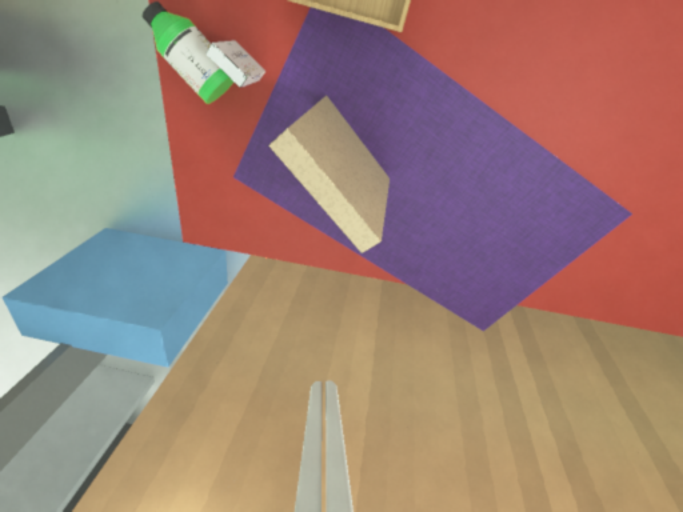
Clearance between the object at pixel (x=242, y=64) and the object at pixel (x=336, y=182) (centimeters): 8.2
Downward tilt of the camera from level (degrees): 56
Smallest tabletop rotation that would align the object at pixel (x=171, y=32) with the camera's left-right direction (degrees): 49
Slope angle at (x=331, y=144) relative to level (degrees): 90
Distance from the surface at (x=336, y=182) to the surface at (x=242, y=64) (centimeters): 22.6
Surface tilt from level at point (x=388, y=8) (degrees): 0
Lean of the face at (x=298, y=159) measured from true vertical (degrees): 90
